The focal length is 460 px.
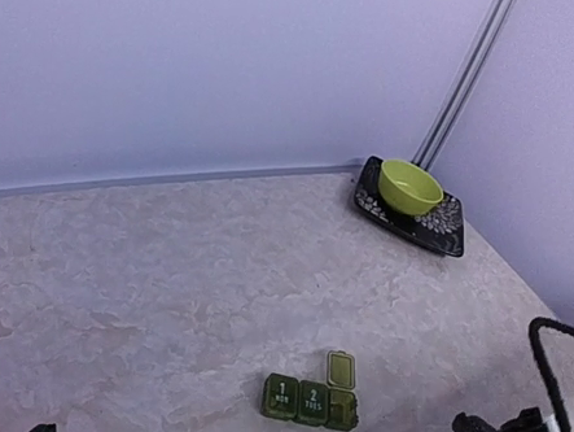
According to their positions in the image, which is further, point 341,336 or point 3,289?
point 341,336

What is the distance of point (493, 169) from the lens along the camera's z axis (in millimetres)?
844

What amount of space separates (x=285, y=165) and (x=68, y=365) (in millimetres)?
498

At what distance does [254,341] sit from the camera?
44.6cm

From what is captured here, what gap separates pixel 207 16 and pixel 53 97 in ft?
0.683

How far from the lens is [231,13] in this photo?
0.527 metres

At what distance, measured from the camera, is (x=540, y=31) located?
71.3cm

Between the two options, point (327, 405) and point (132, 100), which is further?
point (132, 100)

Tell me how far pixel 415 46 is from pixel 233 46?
341mm

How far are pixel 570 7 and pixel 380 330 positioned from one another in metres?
0.659

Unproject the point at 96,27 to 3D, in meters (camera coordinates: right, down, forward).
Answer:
(-0.208, -0.210, 0.449)

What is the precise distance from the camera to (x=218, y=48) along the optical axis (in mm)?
551

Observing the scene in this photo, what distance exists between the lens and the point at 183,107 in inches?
22.95

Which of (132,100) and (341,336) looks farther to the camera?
(132,100)

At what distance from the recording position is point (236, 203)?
0.618 m

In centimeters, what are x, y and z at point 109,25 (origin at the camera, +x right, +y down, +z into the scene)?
(-19.5, -21.5, 45.5)

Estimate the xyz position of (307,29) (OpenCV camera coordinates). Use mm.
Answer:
(31, -258, 600)

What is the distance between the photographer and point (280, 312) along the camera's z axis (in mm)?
489

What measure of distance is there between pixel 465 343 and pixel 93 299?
451mm

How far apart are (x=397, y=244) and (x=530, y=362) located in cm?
26.5

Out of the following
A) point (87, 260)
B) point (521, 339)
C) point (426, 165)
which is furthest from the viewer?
point (426, 165)

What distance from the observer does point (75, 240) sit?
465mm

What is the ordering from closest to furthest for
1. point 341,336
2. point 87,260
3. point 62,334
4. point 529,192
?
point 62,334 → point 87,260 → point 341,336 → point 529,192
